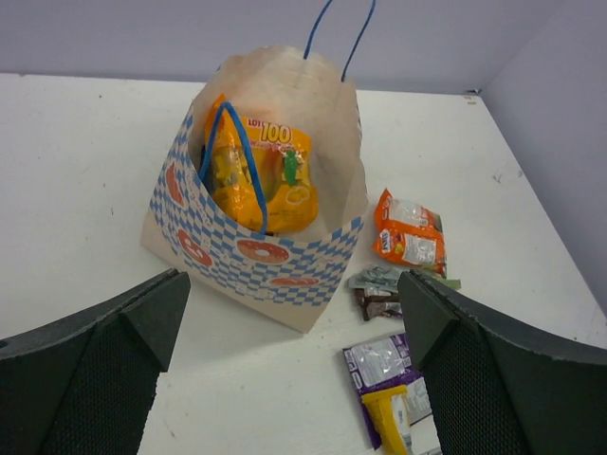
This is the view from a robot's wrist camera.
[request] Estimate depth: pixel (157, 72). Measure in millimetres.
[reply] Roughly 667 millimetres.
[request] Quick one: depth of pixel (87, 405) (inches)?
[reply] Pixel (87, 405) sits about 3.7 inches away.
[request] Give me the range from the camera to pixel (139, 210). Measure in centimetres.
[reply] Roughly 55.3 centimetres from the viewpoint.
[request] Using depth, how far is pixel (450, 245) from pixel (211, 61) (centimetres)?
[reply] That's roughly 56.8 centimetres.
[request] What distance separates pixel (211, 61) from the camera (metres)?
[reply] Depth: 0.677 metres.
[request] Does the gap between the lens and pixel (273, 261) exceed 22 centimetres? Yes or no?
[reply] Yes
